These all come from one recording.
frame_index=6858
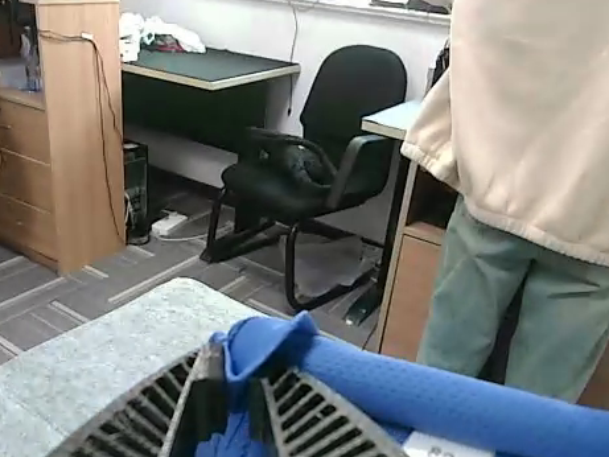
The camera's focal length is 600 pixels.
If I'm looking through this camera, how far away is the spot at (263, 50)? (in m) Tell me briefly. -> 2.65 meters.
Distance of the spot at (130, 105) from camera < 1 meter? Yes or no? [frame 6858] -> No.
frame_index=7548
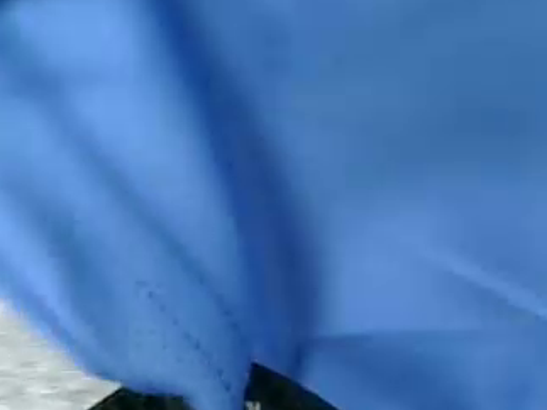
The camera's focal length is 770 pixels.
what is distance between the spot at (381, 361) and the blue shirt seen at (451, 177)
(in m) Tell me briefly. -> Close to 0.04 meters.
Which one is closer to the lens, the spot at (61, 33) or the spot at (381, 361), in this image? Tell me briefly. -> Pretty sure it's the spot at (61, 33).
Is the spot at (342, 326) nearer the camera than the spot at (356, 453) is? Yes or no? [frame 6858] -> No.
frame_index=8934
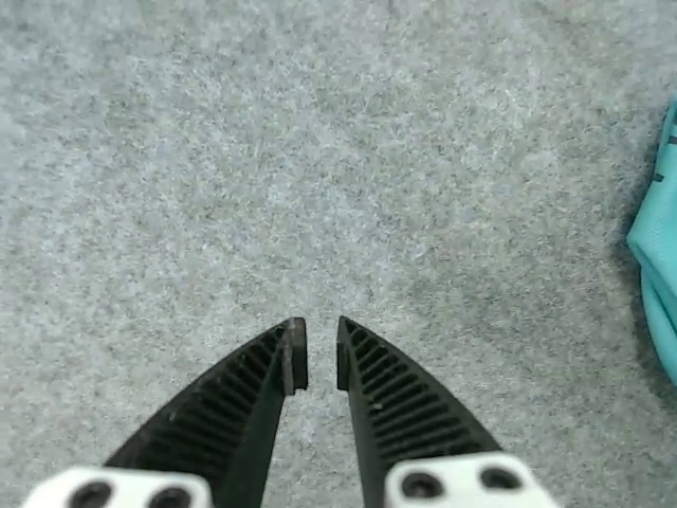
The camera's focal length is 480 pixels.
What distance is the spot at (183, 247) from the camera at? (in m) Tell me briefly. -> Estimated at 0.19 meters.
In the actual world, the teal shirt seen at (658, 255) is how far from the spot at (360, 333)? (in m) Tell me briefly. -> That's roughly 0.12 meters.
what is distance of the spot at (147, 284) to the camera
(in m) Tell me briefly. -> Looks like 0.19 meters.
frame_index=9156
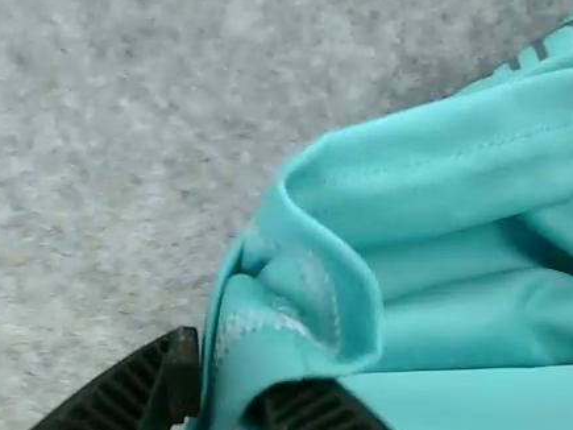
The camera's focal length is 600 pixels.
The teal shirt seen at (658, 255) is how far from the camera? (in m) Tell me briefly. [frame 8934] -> It's about 0.17 meters away.
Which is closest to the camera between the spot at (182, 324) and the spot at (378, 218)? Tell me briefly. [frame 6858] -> I'd say the spot at (182, 324).
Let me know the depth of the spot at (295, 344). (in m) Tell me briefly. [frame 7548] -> Somewhere near 0.17 meters.
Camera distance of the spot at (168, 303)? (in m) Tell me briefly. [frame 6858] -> That's 0.75 meters.
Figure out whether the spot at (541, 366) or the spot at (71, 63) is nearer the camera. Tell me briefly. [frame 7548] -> The spot at (71, 63), I think.
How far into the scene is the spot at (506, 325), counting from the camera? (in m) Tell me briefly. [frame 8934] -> About 0.19 meters.
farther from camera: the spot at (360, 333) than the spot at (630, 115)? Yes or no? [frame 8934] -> No.
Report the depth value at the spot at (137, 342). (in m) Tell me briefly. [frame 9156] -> Close to 0.18 meters.
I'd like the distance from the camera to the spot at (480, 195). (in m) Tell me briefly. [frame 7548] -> It's about 0.16 meters away.
